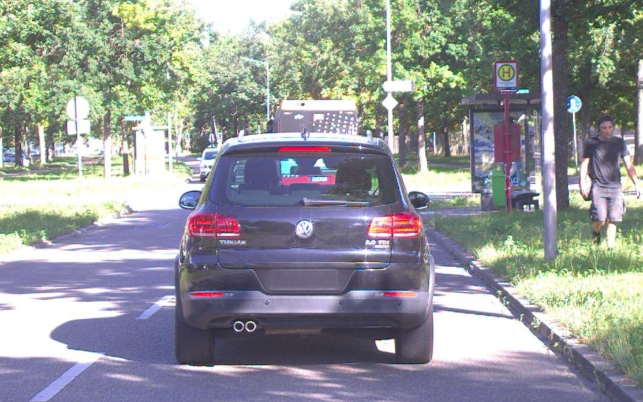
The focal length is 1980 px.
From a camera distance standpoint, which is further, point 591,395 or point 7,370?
point 7,370

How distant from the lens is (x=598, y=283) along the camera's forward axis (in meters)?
19.3

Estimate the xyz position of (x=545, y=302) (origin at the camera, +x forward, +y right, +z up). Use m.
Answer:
(18.59, 2.11, -0.95)

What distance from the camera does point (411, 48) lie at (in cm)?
7741

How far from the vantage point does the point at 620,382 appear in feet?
41.0

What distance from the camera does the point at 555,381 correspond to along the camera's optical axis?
13305 mm

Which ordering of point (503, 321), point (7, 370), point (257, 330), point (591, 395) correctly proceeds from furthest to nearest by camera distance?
1. point (503, 321)
2. point (7, 370)
3. point (257, 330)
4. point (591, 395)

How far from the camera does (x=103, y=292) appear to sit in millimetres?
21897

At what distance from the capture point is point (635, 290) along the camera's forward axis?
58.6 feet

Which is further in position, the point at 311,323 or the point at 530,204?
the point at 530,204

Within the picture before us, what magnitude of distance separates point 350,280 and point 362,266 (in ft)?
0.57

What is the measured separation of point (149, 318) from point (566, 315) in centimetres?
391

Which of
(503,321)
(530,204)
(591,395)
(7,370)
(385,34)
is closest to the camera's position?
(591,395)

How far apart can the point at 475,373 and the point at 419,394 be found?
1.33 m

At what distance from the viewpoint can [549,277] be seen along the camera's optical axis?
67.9ft

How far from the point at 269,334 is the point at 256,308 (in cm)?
40

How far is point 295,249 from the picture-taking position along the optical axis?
1310 centimetres

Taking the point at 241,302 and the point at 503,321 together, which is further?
the point at 503,321

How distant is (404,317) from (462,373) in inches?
37.9

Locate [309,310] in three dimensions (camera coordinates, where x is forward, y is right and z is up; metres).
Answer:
(13.02, -0.08, -0.72)

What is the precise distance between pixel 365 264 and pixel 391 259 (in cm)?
20

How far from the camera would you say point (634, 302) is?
16.3m

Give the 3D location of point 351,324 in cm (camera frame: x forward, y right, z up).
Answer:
(1301, 20, -80)
